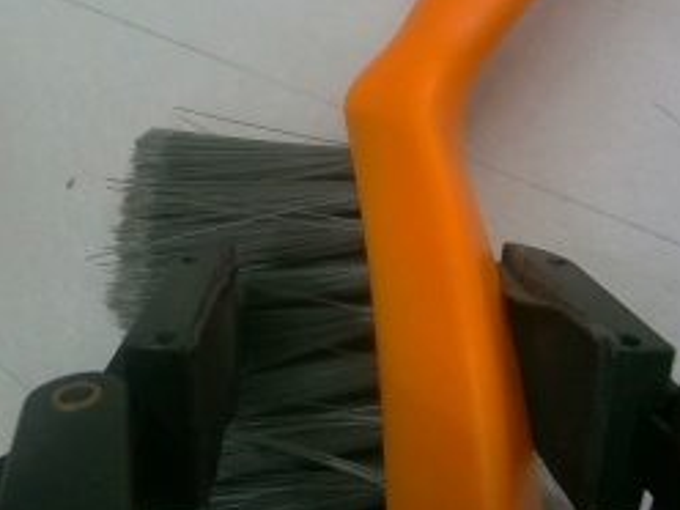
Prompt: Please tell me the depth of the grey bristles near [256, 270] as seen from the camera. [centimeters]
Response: 11.4

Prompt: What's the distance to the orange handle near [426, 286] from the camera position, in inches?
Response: 3.5

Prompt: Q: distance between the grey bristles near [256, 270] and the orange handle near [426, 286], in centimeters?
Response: 3.9

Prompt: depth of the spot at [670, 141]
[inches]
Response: 4.9

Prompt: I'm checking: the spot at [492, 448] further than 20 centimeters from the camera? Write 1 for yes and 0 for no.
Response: 0

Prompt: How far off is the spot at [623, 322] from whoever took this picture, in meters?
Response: 0.073

